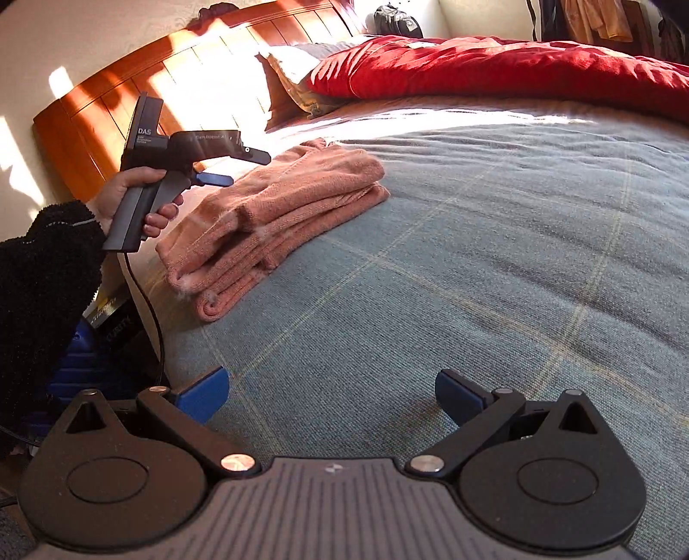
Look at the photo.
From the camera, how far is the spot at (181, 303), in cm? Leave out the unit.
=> 33.0
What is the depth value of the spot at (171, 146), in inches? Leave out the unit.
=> 11.2
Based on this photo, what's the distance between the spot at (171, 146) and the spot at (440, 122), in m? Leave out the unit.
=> 0.445
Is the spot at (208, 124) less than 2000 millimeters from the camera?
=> yes
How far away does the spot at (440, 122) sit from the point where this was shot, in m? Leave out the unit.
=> 0.492
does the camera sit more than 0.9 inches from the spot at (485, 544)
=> yes
